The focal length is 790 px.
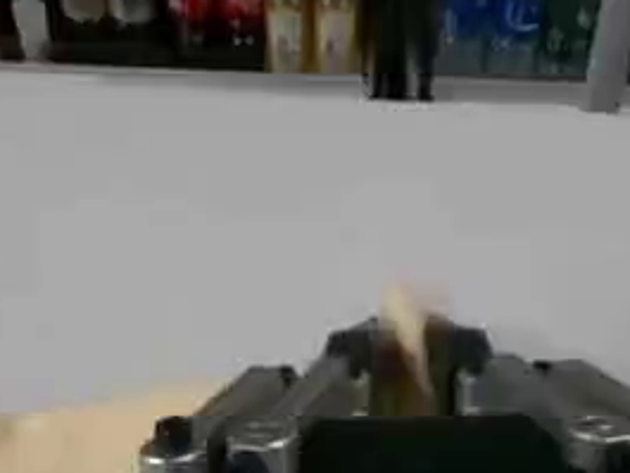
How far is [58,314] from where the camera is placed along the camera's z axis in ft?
0.698

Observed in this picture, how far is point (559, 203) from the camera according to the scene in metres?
0.251

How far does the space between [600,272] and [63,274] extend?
0.153 metres

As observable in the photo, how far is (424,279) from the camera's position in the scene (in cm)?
22.5

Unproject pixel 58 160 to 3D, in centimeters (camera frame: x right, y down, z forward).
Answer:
(-8.2, -2.5, 26.1)

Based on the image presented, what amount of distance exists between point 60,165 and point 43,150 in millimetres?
10

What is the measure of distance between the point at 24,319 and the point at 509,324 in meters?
0.127

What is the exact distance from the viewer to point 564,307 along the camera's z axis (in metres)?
0.217

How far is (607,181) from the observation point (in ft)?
0.849

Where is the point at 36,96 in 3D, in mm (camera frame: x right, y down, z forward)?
(-99, -51, 290)

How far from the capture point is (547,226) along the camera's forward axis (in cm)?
24.2

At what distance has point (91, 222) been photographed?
24.0cm

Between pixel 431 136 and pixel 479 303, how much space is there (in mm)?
78

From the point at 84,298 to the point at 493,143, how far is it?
145 millimetres

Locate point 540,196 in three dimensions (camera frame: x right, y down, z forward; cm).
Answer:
(7.4, -1.3, 25.3)

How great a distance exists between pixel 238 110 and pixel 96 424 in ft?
0.436

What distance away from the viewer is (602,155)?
0.271 meters

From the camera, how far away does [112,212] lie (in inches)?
9.55
